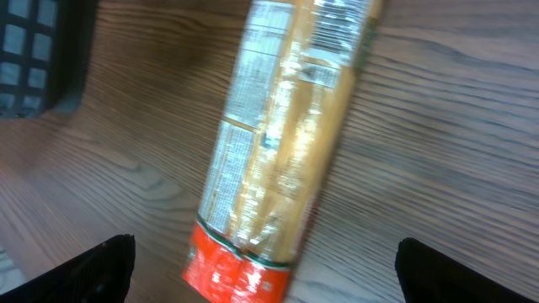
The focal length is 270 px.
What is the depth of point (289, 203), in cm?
17.3
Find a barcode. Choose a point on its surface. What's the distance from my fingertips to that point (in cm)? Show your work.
Where the fingertips would meet: at (266, 250), depth ≈ 9.5 cm
Barcode: at (341, 13), depth ≈ 15.5 cm
Ahead = object depth - fingertip depth = 15.5 - 9.5 = 6.0 cm
Right of the fingertips ≈ 4.3 cm
Down from the fingertips ≈ -11.3 cm
Total distance = √(ahead² + right² + down²) = √(6.0² + 4.3² + (-11.3)²) = 13.5 cm
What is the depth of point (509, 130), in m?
0.141
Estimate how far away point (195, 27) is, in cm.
25.1
